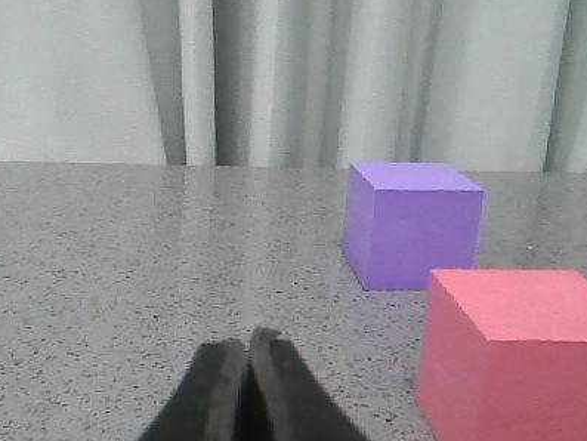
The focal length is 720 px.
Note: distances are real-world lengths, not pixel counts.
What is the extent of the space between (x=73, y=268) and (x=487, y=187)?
0.372 m

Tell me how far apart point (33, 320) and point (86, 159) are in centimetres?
31.6

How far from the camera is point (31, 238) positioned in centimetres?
45.6

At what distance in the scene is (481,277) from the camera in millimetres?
287

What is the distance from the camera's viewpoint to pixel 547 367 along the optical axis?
0.243 m

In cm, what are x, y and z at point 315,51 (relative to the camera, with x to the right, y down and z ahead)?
(2.0, -15.6, 67.1)

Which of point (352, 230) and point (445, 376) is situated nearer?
point (445, 376)

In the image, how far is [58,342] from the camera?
33.4 centimetres

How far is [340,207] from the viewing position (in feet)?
1.833

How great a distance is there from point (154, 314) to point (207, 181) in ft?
0.844

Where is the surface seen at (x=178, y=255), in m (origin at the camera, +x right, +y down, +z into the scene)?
(-0.072, 0.022, 0.446)

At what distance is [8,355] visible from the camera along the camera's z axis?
320mm

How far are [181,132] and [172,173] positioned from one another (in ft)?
0.193

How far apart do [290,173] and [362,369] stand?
33.6cm

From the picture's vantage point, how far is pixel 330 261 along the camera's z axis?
0.451m

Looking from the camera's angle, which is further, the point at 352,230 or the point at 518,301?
the point at 352,230

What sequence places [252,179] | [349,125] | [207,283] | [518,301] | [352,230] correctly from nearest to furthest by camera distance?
[518,301]
[207,283]
[352,230]
[252,179]
[349,125]

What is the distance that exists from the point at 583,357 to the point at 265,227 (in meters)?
0.287

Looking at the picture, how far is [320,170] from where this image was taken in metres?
0.662

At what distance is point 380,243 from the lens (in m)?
0.404

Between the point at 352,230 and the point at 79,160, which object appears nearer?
the point at 352,230

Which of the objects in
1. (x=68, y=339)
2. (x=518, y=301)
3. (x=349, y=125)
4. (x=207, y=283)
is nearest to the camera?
(x=518, y=301)

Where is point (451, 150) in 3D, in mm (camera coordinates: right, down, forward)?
(150, -67, 705)
